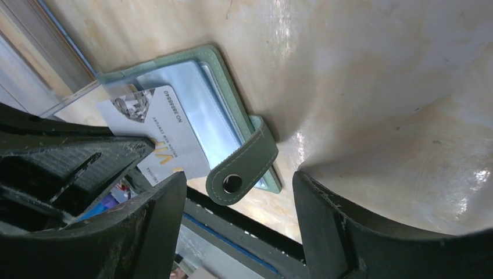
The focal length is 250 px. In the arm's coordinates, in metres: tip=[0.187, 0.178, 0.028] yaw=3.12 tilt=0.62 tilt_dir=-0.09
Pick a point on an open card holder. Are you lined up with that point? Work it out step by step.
Open card holder: at (197, 110)
Spot straight below the gripper: (257, 155)
Error right in the image ≈ -0.041 m
Error up in the image ≈ 0.020 m
Image right, in the arm's axes = (cos(yaw), sin(yaw)) = (cos(3.12), sin(3.12)) = (-1.000, 0.022)
Image up, in the arm's axes = (-sin(yaw), cos(yaw)) = (-0.022, -1.000)
Move = error right · image right + error up · image up = -0.041 · (-1.000, 0.022) + 0.020 · (-0.022, -1.000) = (0.041, -0.021) m
Target = tip + move = (0.187, 0.178) + (0.041, -0.021) = (0.228, 0.157) m
Length of the move = √(0.041² + (-0.021)²) = 0.046 m
Lined up (within 0.02 m)? 0.046 ≥ 0.02, so no
